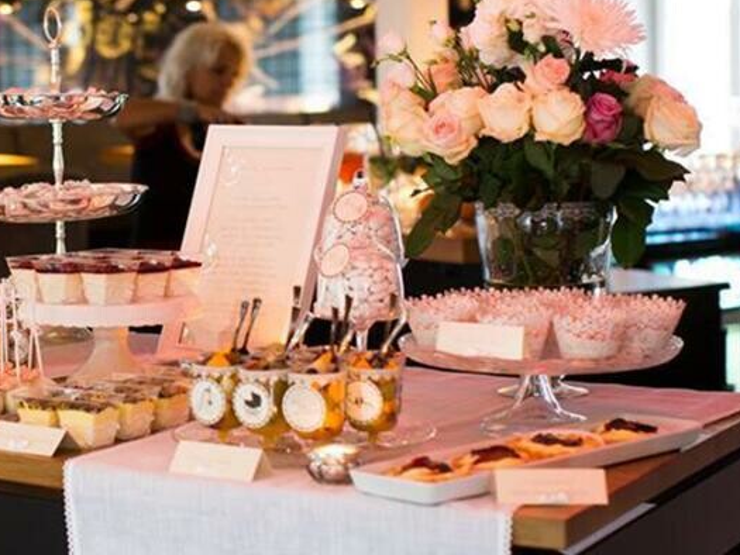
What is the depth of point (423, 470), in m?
2.254
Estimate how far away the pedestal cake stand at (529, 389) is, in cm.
268.0
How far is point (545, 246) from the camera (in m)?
2.889
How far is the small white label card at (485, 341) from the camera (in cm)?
264.3
